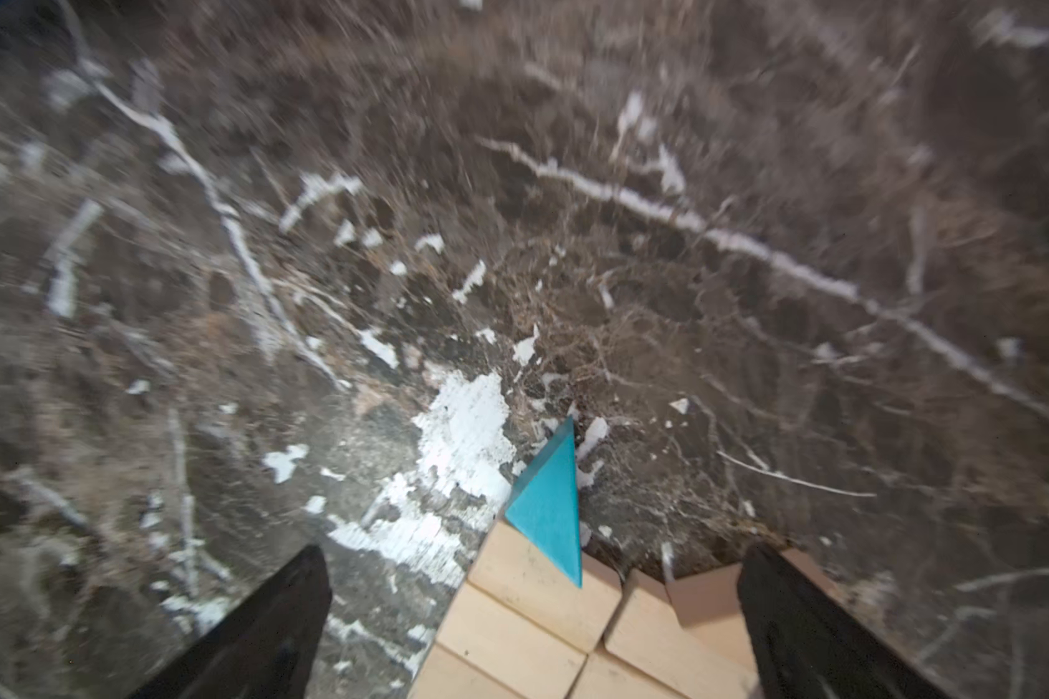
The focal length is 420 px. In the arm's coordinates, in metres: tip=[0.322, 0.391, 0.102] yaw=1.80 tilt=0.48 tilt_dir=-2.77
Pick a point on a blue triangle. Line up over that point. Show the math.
Blue triangle: pixel (544, 503)
Spot straight below the gripper: (549, 475)
Offset right in the image ≈ -0.001 m
Offset up in the image ≈ -0.010 m
Image right, in the arm's axes = (cos(yaw), sin(yaw)) = (cos(1.80), sin(1.80)) = (-0.227, 0.974)
Image up, in the arm's axes = (-sin(yaw), cos(yaw)) = (-0.974, -0.227)
Move = offset right × image right + offset up × image up = -0.001 × (-0.227, 0.974) + (-0.010) × (-0.974, -0.227) = (0.010, 0.001) m
Target = tip + move = (0.322, 0.391) + (0.010, 0.001) = (0.332, 0.392) m
Length of the move = √(0.010² + 0.001²) = 0.010 m
Lined up before the move (within 0.02 m)? 0.010 < 0.02, so yes
